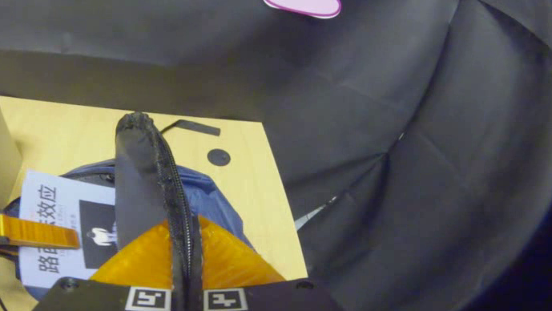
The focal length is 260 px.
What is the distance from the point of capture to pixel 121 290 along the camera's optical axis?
0.208 ft

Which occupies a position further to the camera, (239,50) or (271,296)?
(239,50)

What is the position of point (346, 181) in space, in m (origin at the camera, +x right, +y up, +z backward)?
(0.249, -0.102, -0.893)

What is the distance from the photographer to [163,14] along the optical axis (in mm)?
411

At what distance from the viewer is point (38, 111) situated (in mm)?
479

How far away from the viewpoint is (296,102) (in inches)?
25.83

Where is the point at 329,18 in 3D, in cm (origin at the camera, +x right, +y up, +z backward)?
(13.2, 30.1, -46.8)

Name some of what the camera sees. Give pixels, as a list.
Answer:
- book (63, 218)

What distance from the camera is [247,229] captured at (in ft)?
1.646

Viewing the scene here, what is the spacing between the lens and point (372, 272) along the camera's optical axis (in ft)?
2.470

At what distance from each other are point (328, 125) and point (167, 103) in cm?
42.7

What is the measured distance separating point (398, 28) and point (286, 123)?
40.9cm

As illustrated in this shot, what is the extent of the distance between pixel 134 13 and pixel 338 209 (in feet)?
3.074

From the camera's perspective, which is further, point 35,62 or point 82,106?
point 82,106

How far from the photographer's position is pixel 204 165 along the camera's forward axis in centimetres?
57.8

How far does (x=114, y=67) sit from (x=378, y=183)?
833 mm

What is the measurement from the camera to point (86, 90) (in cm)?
50.9

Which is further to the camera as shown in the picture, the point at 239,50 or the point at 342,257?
the point at 342,257
